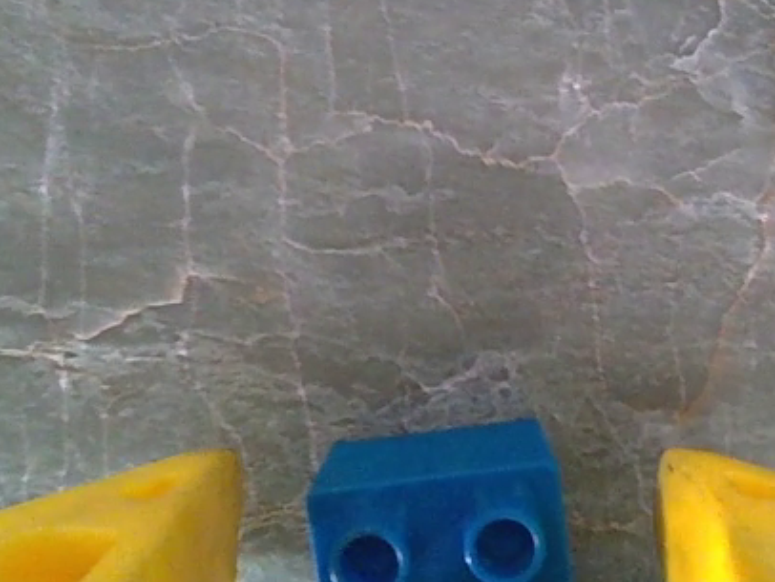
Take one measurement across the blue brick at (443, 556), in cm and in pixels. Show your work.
Real size: about 3.1 cm
Edge pixels: (316, 572), (568, 542)
Size in pixels = sqrt((568 - 316)^2 + (572 - 542)^2) = 254 px
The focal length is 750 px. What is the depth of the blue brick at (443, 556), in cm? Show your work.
Depth = focal length * real size / size in pixels = 750 * 3.1 / 254 = 9.2 cm
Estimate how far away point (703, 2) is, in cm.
11.1
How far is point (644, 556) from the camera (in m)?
0.110
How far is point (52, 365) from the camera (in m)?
0.112
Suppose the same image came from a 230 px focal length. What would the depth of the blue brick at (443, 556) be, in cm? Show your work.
Depth = focal length * real size / size in pixels = 230 * 3.1 / 254 = 2.8 cm
